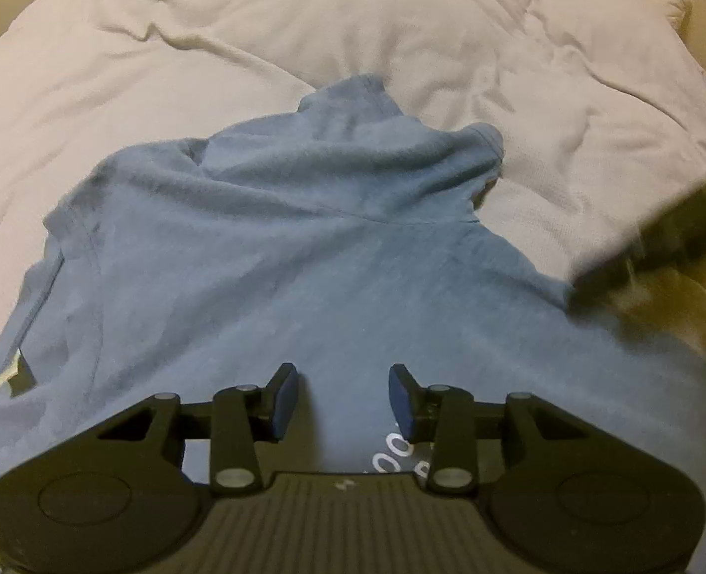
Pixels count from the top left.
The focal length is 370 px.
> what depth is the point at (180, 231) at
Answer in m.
0.185 m
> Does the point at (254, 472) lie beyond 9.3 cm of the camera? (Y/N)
N
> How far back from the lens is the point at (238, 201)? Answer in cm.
19.4 cm
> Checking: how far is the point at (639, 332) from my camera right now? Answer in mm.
162 mm
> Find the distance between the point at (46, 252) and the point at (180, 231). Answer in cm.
9.3 cm
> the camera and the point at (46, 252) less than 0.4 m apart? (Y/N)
Y
